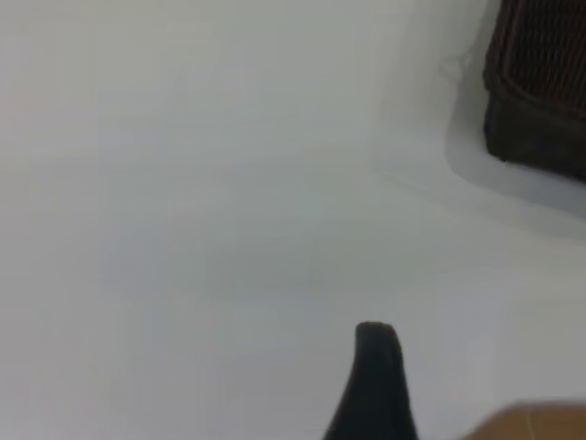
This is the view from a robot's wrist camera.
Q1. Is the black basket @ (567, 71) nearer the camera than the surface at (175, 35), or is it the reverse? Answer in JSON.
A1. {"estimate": "black basket @ (567, 71)"}

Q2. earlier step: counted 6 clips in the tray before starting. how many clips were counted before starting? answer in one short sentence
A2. 6 clips were counted before starting.

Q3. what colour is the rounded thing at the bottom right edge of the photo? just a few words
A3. orange-brown

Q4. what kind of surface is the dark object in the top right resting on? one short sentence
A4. it's resting on a plain, pale, smooth surface.

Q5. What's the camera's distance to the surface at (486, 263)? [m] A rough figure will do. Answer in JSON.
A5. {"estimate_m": 0.53}

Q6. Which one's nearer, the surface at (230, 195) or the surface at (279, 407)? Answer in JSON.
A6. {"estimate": "surface at (279, 407)"}

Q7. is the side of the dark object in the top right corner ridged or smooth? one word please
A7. ridged

